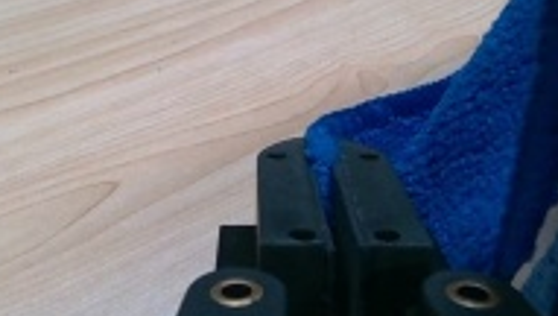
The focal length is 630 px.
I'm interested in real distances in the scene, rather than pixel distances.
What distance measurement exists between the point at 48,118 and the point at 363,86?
0.116 m

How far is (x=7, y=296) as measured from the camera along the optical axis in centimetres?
17.3

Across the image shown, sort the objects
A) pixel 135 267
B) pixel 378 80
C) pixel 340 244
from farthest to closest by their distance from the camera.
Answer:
pixel 378 80
pixel 135 267
pixel 340 244

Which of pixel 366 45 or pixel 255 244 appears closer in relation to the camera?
pixel 255 244

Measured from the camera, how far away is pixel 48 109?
221mm

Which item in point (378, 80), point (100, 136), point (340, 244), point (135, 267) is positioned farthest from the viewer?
point (378, 80)

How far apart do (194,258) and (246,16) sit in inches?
4.75

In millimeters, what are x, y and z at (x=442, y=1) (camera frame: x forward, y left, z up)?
(285, -73, 70)

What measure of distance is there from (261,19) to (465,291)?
20.9 cm

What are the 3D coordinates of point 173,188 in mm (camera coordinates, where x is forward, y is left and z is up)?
(203, 34, -10)

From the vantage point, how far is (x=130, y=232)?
0.625 ft

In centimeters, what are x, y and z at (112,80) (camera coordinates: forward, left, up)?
(23.4, 6.2, 2.9)

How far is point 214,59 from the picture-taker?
0.246 meters

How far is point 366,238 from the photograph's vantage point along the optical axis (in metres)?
0.079

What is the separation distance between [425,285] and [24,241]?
5.74 inches

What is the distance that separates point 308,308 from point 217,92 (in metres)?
0.162

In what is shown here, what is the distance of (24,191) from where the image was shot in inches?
7.75

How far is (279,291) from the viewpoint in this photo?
7.1 centimetres

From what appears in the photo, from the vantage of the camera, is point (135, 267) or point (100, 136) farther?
point (100, 136)

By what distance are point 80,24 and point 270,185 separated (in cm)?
18.6

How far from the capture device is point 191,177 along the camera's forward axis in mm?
206

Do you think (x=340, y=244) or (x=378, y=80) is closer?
(x=340, y=244)

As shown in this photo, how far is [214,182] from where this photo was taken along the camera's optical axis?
0.206 m
